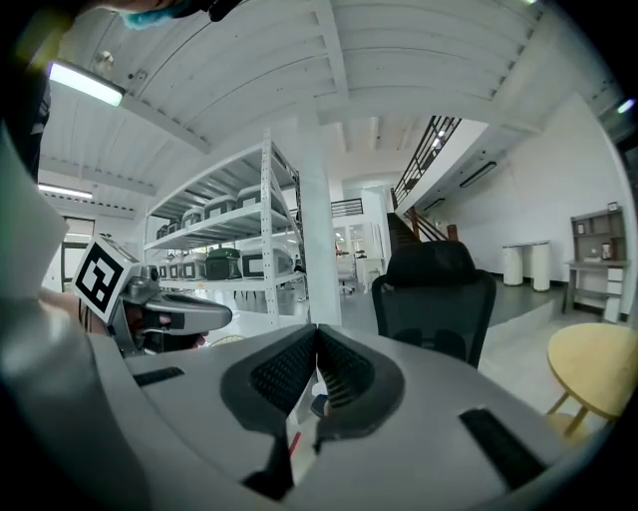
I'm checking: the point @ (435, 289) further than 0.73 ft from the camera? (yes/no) Yes
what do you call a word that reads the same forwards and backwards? it's called a palindrome.
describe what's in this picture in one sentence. a fisheye view from a gripper with black-padded jaws shows a bright white room with metal shelves holding bins, a black mesh chair, a light wooden table and a staircase in the back.
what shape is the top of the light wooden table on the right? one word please round
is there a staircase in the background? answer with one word yes
